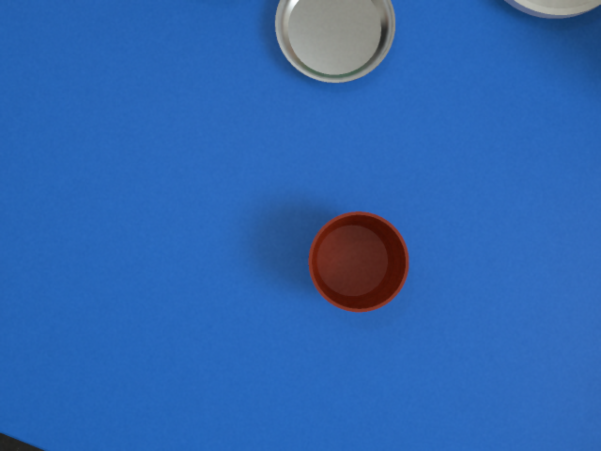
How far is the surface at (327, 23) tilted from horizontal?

0°

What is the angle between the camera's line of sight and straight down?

3°

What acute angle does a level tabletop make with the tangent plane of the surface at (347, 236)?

0°

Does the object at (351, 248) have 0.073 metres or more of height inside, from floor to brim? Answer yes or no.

no

